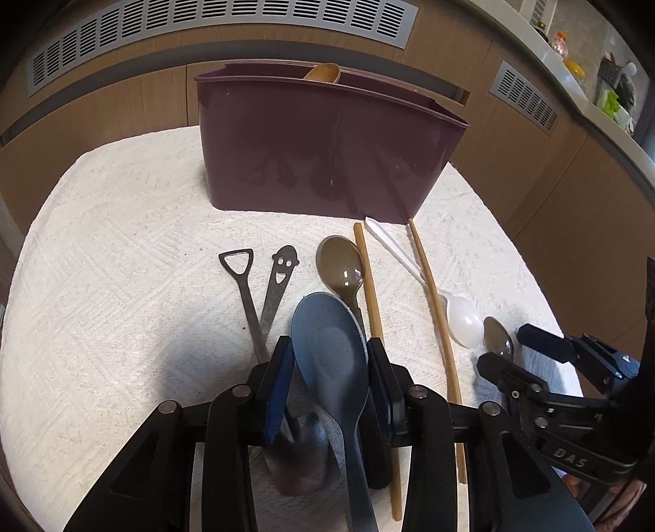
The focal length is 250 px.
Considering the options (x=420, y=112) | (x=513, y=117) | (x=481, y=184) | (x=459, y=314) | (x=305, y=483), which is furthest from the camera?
(x=481, y=184)

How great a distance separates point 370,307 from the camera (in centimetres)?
15.3

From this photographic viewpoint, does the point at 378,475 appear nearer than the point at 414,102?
Yes

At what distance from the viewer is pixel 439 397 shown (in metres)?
0.071

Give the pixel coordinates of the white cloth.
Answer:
(123, 287)

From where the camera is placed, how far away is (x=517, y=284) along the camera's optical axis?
203 mm

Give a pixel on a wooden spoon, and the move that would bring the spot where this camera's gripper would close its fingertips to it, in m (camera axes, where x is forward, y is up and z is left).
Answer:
(324, 74), offset (0.018, 0.191, 0.003)

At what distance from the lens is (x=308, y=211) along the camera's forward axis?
19.0cm

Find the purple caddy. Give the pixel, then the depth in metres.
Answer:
(328, 143), 0.142 metres

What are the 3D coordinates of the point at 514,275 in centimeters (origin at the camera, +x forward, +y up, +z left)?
(20.9, 0.1, -19.2)

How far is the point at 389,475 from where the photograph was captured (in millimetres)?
96

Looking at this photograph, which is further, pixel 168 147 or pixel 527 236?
pixel 527 236

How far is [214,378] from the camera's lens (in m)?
0.111

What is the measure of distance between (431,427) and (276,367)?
59mm

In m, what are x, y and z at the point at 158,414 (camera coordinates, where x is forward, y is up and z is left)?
(0.058, -0.045, 0.055)

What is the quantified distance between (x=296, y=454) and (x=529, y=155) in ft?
2.395

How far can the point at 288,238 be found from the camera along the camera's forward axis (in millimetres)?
174

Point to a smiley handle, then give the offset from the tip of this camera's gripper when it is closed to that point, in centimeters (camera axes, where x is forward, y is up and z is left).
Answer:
(281, 274), offset (2.5, 3.6, 3.0)

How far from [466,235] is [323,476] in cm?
23.8

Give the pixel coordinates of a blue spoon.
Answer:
(332, 368)

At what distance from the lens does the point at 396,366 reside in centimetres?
9.3

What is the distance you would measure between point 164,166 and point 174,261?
0.133 meters
